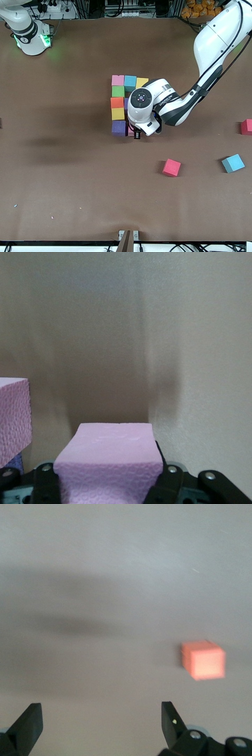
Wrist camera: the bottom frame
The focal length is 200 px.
further back: the lone orange block at <203, 659> or pixel <222, 747> = the lone orange block at <203, 659>
est. distance the lone orange block at <203, 659> to pixel <147, 675> = 13.7cm
pixel <222, 747> ↔ pixel <18, 523> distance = 46.1cm
camera-to-pixel <71, 536> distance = 39.3cm
